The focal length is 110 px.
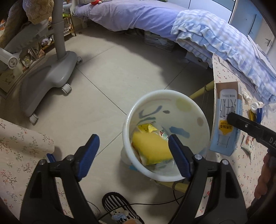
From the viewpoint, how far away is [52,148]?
0.32 metres

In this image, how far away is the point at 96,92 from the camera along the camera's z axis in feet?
1.90

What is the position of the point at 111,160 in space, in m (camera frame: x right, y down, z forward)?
(-0.099, 0.231, 0.420)

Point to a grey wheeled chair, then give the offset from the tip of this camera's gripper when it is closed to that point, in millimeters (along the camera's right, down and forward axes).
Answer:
(51,68), offset (-563, -307, 398)

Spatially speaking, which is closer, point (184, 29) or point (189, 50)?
point (184, 29)

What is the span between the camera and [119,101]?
0.56 m

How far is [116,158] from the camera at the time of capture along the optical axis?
1.403ft

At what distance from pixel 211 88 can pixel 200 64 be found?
1.594 ft

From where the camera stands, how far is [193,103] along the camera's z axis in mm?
214

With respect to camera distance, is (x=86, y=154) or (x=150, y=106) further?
(x=150, y=106)

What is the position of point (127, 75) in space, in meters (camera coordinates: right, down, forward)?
(-0.041, -0.207, 0.645)

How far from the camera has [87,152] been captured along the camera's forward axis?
0.262 feet

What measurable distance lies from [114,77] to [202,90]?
516 millimetres

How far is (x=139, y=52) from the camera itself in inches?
30.48

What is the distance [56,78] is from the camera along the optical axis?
50.5cm

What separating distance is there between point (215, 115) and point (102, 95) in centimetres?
54.0

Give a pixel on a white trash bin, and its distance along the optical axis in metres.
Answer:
(165,96), 0.230 metres

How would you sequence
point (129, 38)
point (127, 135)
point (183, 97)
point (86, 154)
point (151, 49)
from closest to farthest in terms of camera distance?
point (86, 154) < point (127, 135) < point (183, 97) < point (151, 49) < point (129, 38)

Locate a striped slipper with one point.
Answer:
(119, 209)

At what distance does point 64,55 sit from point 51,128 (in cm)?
50.7

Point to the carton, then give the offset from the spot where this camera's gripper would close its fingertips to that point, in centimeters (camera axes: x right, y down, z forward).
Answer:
(224,121), offset (14.2, -1.5, -1.1)
